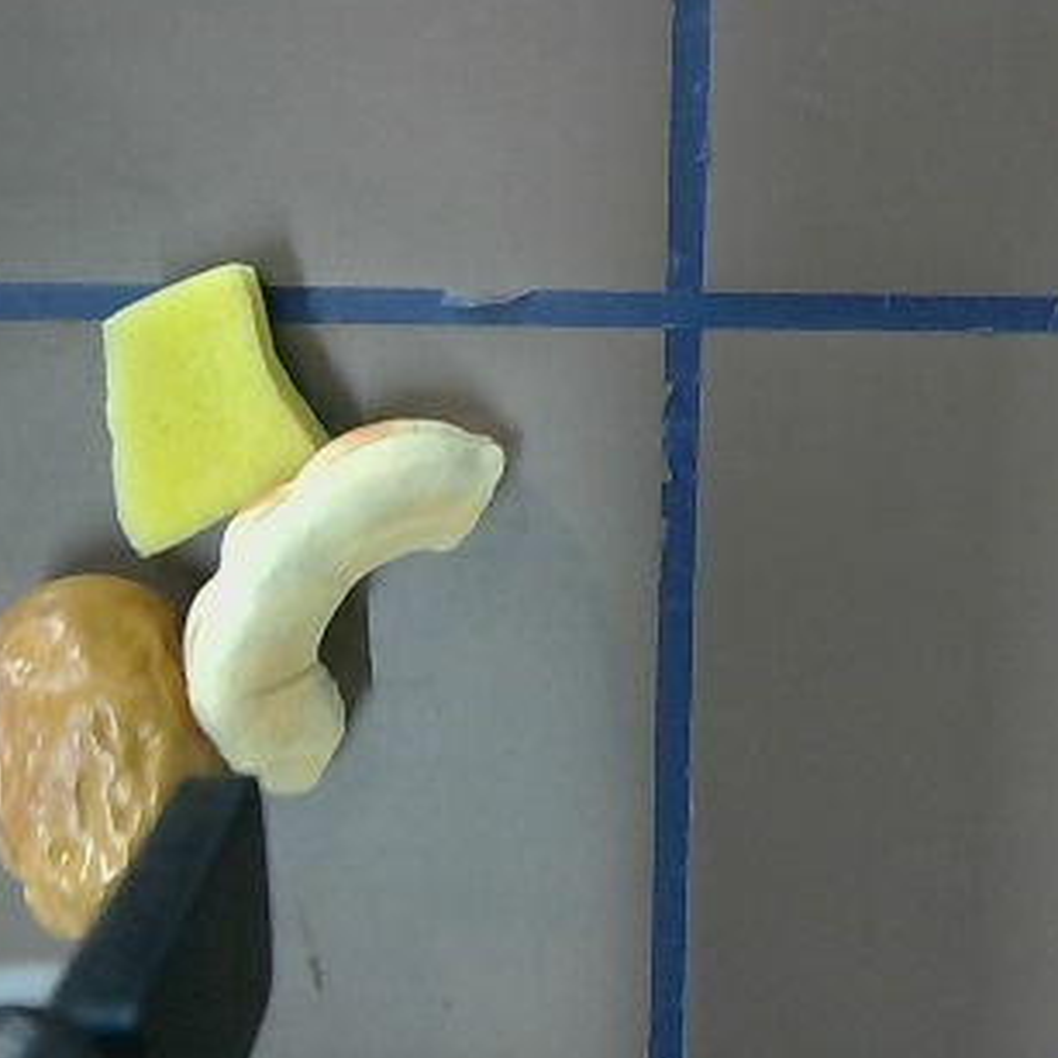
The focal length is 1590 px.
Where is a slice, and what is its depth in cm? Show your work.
Position in the image: (211, 425)
Endpoints: (145, 300), (237, 512)
Size in the image = √((237 - 145)² + (512 - 300)²) = 231 px
Actual size ≈ 6.1 cm
Distance from the camera = focal length · actual size / size in the image = 1590 · 6.1 / 231 = 42.0 cm
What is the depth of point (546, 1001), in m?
0.447
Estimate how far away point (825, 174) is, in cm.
42.5
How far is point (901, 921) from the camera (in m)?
0.443
